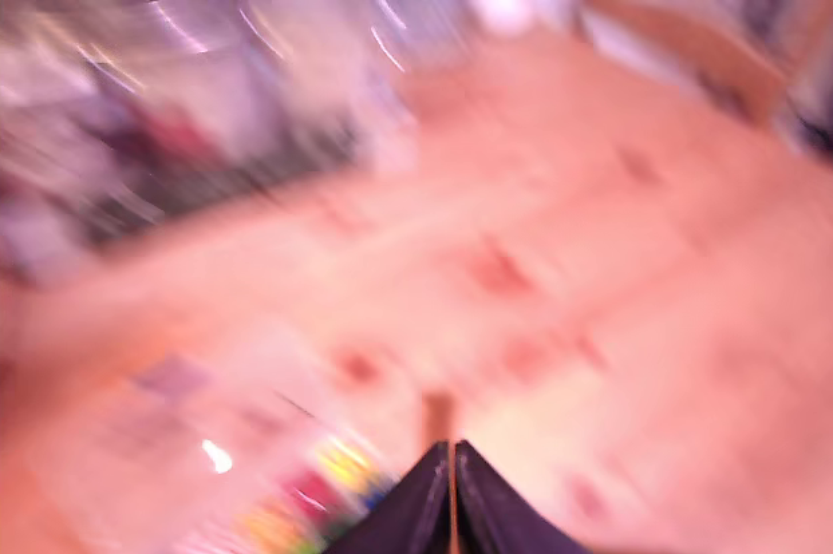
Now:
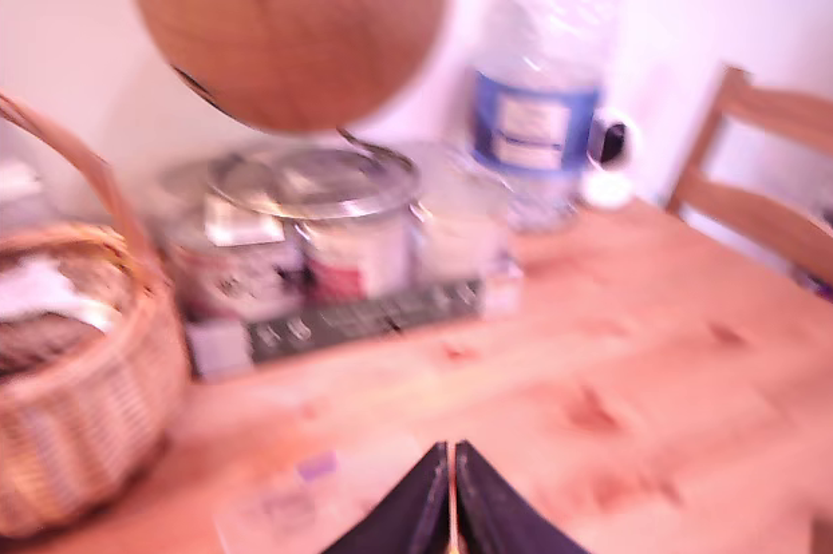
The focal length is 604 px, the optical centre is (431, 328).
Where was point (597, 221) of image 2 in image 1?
[498, 53]
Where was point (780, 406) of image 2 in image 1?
[700, 246]
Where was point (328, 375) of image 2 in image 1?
[192, 264]
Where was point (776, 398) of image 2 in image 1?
[695, 237]
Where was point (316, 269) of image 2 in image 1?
[151, 129]
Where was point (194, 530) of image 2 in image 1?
[37, 472]
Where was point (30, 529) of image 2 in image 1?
out of view
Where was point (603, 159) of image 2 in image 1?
out of view
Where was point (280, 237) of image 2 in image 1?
[93, 92]
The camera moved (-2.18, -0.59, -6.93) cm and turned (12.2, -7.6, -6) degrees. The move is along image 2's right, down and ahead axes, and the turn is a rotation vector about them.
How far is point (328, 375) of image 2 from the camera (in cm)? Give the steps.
Same point in image 1: (192, 264)
Lens distortion: small
With the camera's turn undone = (192, 264) rotated by (-12.2, 7.6, 6) degrees = (282, 374)
Disparity in x = 282 − 328 = -46 px
Pixels from centre = 282 − 431 = -149 px
Depth = (focal length × move right − pixels from centre × move ahead) ÷ disparity = (604 × (-2.18) − (-149) × (-6.93)) ÷ (-46) = (-1316.72 − 1032.57) ÷ (-46) = -2349.29 ÷ (-46) = 51.1 cm
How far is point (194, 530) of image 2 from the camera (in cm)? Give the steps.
Same point in image 1: (37, 472)
Lens distortion: small
With the camera's turn undone = (37, 472) rotated by (-12.2, 7.6, 6) degrees = (102, 561)
Disparity in x = 102 − 194 = -92 px
Pixels from centre = 102 − 431 = -329 px
Depth = (focal length × move right − pixels from centre × move ahead) ÷ disparity = (604 × (-2.18) − (-329) × (-6.93)) ÷ (-92) = (-1316.72 − 2279.97) ÷ (-92) = -3596.69 ÷ (-92) = 39.1 cm
